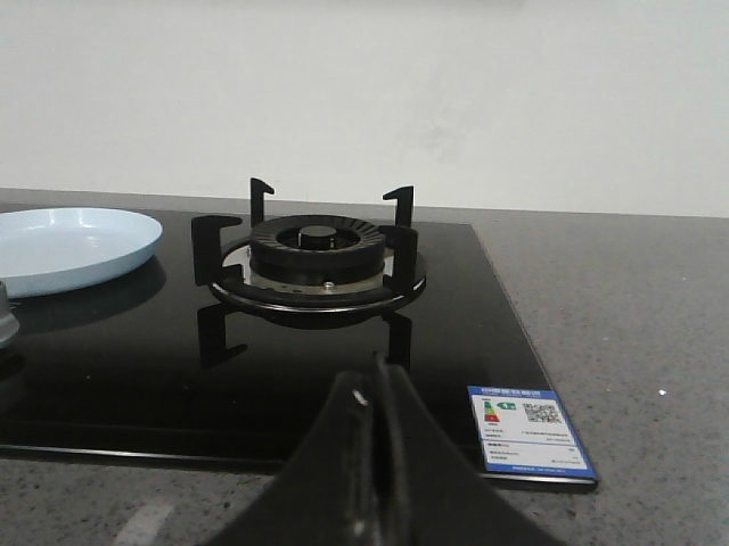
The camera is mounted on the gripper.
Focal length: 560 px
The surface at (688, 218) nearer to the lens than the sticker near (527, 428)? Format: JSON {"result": false}
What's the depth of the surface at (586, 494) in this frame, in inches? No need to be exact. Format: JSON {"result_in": 9}
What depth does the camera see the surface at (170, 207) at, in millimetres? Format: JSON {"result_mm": 673}
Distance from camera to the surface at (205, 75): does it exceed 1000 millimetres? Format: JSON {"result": false}
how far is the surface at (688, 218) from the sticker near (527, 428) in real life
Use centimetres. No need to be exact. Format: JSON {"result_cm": 55}
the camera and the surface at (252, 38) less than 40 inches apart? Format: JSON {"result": true}
